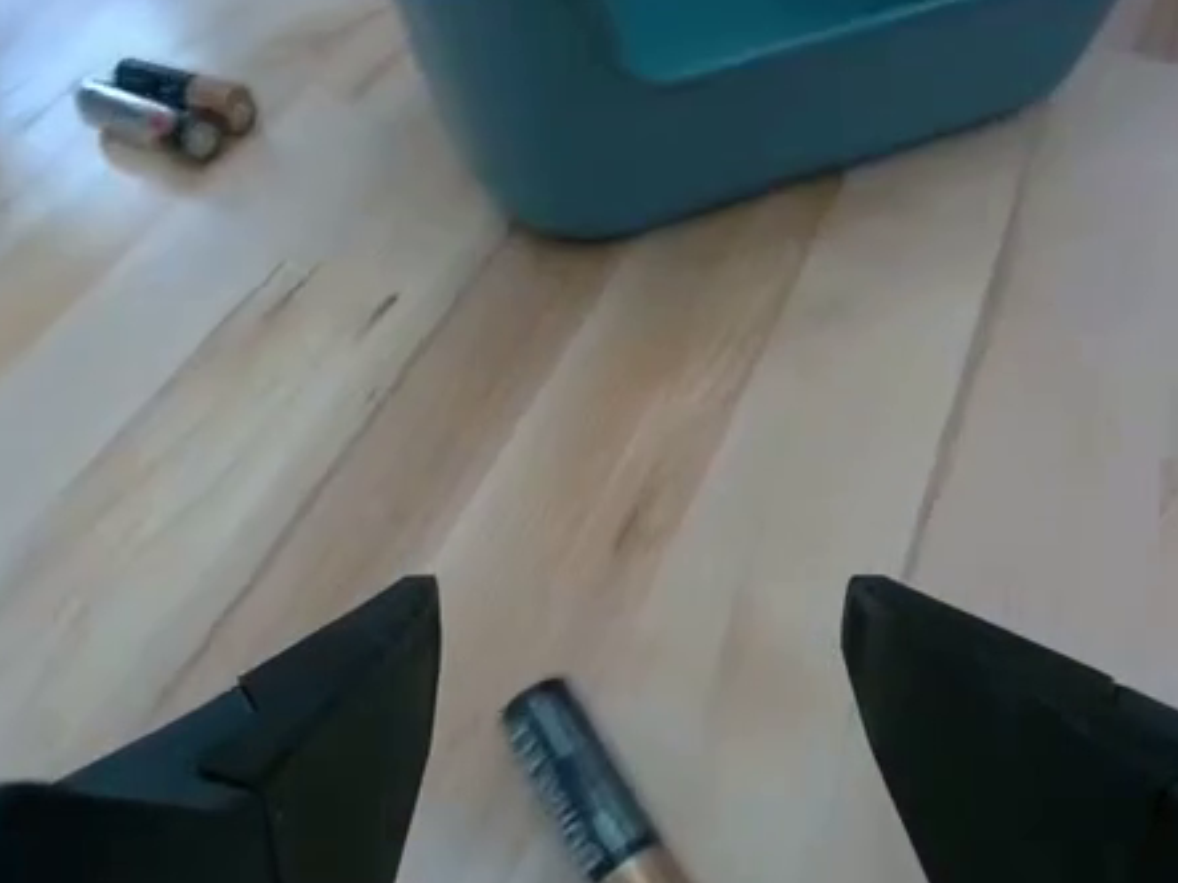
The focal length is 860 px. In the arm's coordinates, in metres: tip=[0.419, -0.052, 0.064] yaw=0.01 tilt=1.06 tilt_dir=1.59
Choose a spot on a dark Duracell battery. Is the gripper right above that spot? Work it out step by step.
Dark Duracell battery: at (612, 841)
Going straight down, the gripper lands at: (628, 763)
Gap right in the picture ≈ -0.003 m
Gap up in the picture ≈ -0.013 m
Picture right, in the arm's axes = (cos(yaw), sin(yaw)) = (cos(0.01), sin(0.01)) = (1.000, 0.010)
Picture up, in the arm's axes = (-sin(yaw), cos(yaw)) = (-0.010, 1.000)
Move = gap right × picture right + gap up × picture up = -0.003 × (1.000, 0.010) + (-0.013) × (-0.010, 1.000) = (-0.003, -0.013) m
Goal = tip + move = (0.419, -0.052) + (-0.003, -0.013) = (0.416, -0.065) m
Length of the move = √((-0.003)² + (-0.013)²) = 0.013 m
Lined up (within 0.02 m)? 0.013 < 0.02, so yes
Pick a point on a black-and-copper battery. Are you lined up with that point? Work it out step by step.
Black-and-copper battery: at (163, 83)
Going straight down, the gripper lands at: (628, 763)
Gap right in the picture ≈ -0.134 m
Gap up in the picture ≈ 0.209 m
Picture right, in the arm's axes = (cos(yaw), sin(yaw)) = (cos(0.01), sin(0.01)) = (1.000, 0.010)
Picture up, in the arm's axes = (-sin(yaw), cos(yaw)) = (-0.010, 1.000)
Move = gap right × picture right + gap up × picture up = -0.134 × (1.000, 0.010) + 0.209 × (-0.010, 1.000) = (-0.136, 0.208) m
Goal = tip + move = (0.419, -0.052) + (-0.136, 0.208) = (0.283, 0.156) m
Length of the move = √((-0.136)² + 0.208²) = 0.249 m
Lined up (within 0.02 m)? 0.249 ≥ 0.02, so no
